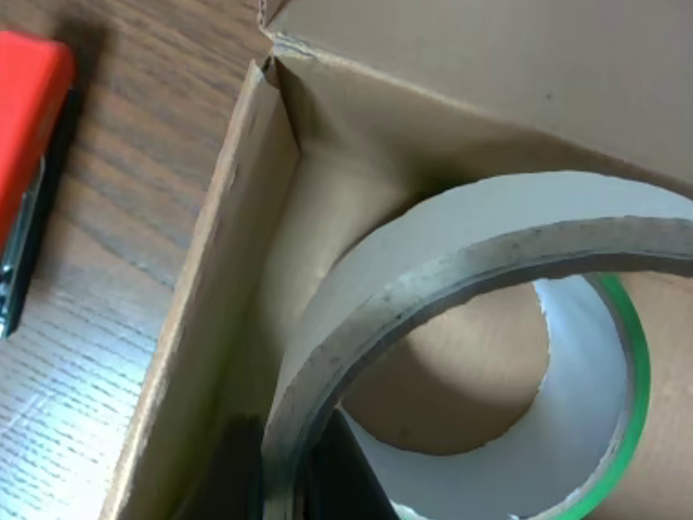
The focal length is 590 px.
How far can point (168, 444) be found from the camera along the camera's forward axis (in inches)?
4.74

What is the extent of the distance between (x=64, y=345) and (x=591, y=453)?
0.558 feet

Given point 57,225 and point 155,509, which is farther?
point 57,225

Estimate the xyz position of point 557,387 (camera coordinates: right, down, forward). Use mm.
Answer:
(67, 41, 197)

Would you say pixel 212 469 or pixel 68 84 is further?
pixel 68 84

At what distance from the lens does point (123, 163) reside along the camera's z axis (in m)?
0.20

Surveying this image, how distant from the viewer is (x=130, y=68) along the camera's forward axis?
7.83 inches

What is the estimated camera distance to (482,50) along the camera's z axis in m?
0.11

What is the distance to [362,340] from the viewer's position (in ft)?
0.24

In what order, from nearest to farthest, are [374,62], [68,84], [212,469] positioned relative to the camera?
[212,469], [374,62], [68,84]

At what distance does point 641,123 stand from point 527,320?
0.11 m

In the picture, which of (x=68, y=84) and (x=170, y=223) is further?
(x=170, y=223)

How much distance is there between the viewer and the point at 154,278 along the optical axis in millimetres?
202

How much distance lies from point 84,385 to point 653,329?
0.647 feet

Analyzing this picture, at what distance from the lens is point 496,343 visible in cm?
20.7

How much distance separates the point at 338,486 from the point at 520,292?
0.491ft

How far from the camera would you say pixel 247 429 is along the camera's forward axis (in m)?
0.09

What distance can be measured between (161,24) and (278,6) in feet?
0.37

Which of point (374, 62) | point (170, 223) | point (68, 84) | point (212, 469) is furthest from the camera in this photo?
point (170, 223)

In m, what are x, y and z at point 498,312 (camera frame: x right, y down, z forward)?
(0.051, 0.018, 0.207)

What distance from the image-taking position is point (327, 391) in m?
0.08

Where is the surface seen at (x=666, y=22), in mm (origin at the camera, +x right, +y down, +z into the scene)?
(63, -47, 120)

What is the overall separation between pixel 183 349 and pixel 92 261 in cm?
11.2
